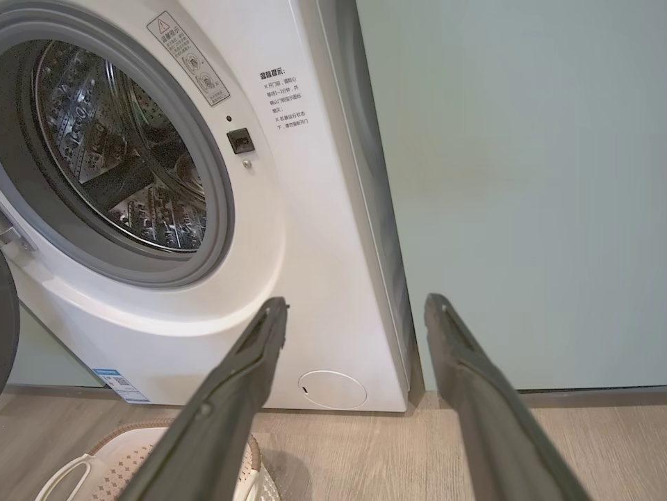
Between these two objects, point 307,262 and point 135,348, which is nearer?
point 307,262

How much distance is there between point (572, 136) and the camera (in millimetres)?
265

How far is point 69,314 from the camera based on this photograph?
0.563 meters

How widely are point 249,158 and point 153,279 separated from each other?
0.261 metres

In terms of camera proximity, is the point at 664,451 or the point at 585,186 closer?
the point at 585,186

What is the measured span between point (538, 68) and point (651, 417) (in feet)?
1.762

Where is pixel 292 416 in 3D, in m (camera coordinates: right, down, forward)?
(-0.074, 0.301, 0.617)

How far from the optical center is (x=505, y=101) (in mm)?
260

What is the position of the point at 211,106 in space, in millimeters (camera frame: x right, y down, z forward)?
(-114, -135, 324)

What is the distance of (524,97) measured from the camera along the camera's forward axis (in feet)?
0.841

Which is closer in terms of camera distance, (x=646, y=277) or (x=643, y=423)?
(x=646, y=277)

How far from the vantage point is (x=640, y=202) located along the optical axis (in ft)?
0.934

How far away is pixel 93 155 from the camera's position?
0.613 meters

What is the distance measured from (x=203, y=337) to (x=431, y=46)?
475 millimetres

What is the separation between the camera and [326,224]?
353mm

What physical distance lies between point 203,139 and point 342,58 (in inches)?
6.32

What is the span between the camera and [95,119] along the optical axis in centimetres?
62.2
